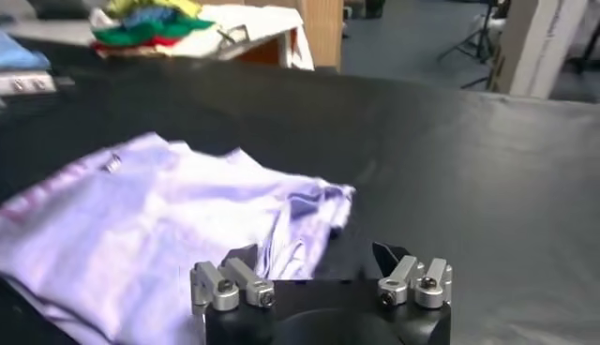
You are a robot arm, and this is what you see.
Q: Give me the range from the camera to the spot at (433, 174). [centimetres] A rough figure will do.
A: 37 centimetres
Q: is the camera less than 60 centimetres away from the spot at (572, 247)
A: Yes
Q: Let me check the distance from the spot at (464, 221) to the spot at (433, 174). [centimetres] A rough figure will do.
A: 8 centimetres
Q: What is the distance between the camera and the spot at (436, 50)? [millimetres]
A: 3346 millimetres
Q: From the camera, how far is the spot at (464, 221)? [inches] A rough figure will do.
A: 12 inches
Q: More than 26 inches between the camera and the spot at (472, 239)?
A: No
